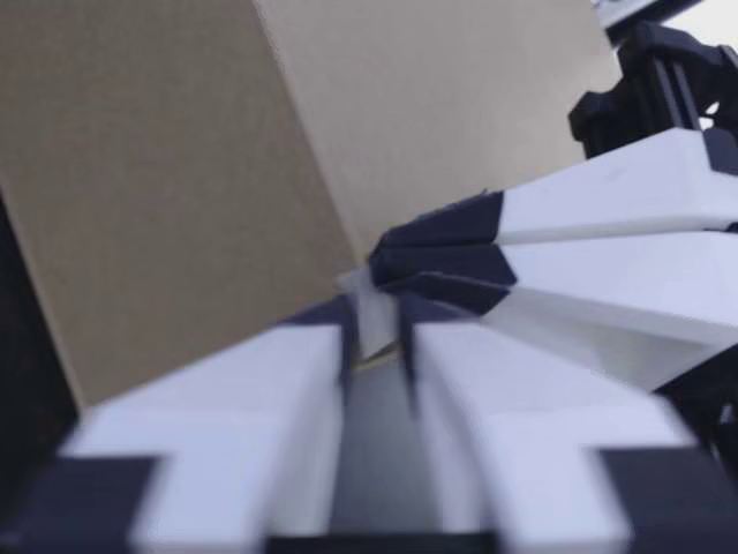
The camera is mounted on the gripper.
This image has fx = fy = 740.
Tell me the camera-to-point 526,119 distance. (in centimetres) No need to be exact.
31
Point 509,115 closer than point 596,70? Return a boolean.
True
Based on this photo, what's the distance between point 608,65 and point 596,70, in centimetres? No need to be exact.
4
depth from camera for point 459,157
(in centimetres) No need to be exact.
24
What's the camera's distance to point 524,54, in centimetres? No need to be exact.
34
